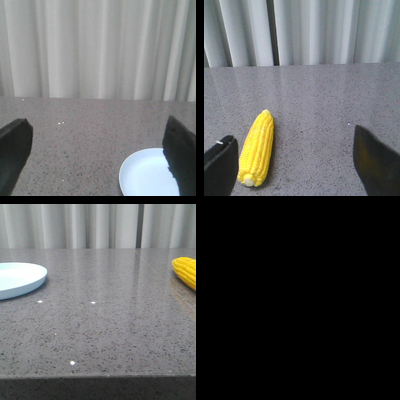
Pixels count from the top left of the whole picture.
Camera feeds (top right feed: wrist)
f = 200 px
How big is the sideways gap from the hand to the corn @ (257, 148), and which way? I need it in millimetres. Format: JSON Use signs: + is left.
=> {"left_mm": 63}
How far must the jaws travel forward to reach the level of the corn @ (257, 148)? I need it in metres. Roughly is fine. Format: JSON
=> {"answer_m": 0.18}
